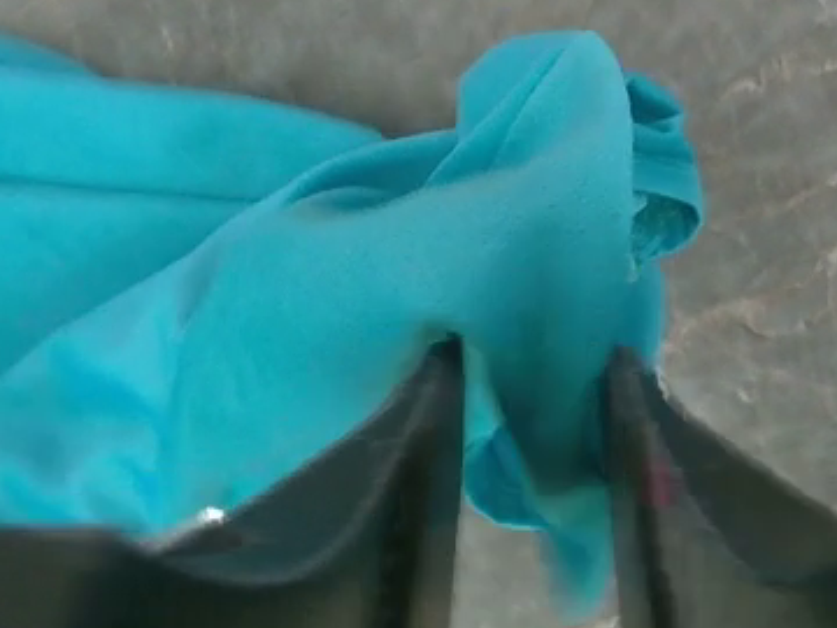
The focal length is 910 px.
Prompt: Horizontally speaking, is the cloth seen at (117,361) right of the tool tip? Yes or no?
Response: no

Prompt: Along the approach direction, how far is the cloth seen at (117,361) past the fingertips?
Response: about 1.9 in

